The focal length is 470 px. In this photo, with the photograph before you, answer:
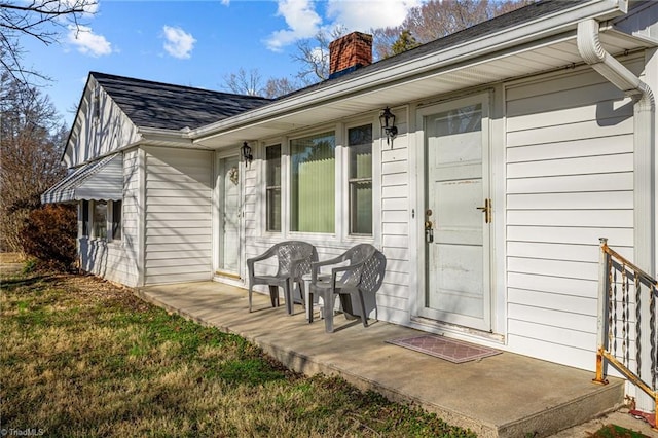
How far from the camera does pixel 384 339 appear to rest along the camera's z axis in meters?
4.41

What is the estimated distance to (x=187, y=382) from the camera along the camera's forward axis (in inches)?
147

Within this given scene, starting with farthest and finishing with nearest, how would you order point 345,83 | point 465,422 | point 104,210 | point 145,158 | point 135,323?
point 104,210
point 145,158
point 135,323
point 345,83
point 465,422

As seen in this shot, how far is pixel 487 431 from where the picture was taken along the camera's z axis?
2555 mm

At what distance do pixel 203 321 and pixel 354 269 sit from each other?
192 cm

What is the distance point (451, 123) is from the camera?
4543mm

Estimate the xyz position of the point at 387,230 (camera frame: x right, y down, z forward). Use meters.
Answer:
(0.63, 0.13, 5.13)

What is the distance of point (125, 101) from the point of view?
8.77 m

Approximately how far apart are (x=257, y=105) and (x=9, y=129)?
9882 millimetres

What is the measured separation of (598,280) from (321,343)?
2313mm

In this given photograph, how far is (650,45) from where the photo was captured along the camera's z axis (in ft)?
10.3

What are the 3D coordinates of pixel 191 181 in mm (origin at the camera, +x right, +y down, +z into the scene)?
(-2422, -662, 8336)

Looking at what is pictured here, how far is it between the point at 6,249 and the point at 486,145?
16.1 m

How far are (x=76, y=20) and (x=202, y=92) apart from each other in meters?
4.14

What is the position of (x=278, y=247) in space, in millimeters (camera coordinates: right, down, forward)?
(-677, 376, 6285)

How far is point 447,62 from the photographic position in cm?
368

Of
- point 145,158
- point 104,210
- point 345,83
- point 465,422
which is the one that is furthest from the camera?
point 104,210

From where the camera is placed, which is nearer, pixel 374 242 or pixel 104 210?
pixel 374 242

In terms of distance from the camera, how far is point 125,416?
3125 mm

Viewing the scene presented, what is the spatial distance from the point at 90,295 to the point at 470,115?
259 inches

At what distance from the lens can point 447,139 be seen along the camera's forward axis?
4586 millimetres

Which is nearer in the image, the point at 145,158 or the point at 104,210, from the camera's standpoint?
the point at 145,158

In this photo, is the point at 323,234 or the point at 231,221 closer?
the point at 323,234
